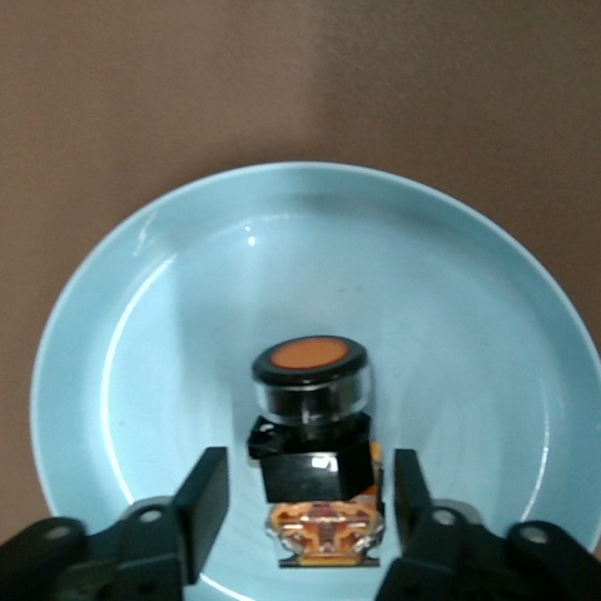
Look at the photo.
Find a blue plate and give the pixel.
Answer: (122, 326)
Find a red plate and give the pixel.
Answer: Not in this picture.
Locate the orange switch and estimate the distance from the camera (cm).
Answer: (313, 432), 14 centimeters
